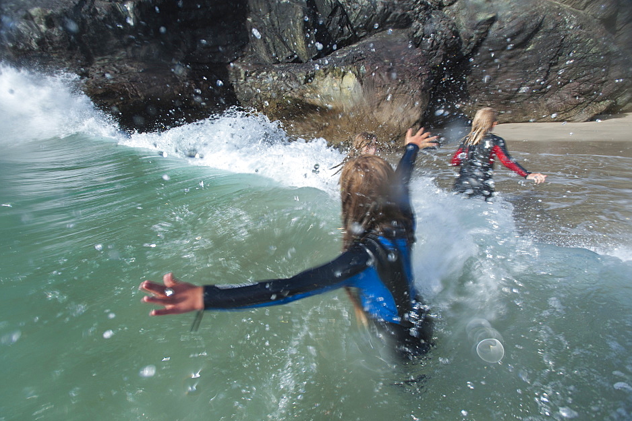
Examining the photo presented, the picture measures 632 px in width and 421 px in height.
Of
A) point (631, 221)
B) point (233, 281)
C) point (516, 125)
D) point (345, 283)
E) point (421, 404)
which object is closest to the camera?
point (345, 283)

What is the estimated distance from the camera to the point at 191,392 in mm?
1580

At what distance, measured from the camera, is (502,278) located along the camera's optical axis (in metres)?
2.35

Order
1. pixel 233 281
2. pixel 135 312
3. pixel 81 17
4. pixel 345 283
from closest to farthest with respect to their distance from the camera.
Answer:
pixel 345 283 < pixel 135 312 < pixel 233 281 < pixel 81 17

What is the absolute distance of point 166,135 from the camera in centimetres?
664

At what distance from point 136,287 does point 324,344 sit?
1.28 meters

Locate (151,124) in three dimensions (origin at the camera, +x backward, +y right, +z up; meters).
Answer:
(-6.67, -3.30, 1.72)

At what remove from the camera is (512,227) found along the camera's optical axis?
3.05 m

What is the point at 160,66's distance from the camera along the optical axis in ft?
20.8

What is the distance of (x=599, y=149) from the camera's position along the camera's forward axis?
16.4 feet

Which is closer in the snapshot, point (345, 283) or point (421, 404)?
point (345, 283)

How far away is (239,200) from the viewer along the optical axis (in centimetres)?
381

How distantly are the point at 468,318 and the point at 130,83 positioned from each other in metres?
6.72

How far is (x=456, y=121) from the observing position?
7037mm

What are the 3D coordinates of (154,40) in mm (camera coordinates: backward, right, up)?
(-6253, -3033, 3203)

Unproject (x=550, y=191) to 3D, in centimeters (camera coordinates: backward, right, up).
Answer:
(-372, 261, 21)

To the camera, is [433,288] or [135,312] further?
[433,288]

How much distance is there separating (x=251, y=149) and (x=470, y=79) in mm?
4765

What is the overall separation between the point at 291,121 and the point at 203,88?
1903 millimetres

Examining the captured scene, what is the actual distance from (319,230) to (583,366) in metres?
2.07

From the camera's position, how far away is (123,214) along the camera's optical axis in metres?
3.23

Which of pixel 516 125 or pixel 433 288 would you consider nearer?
pixel 433 288

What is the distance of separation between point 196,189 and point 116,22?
4.15 m
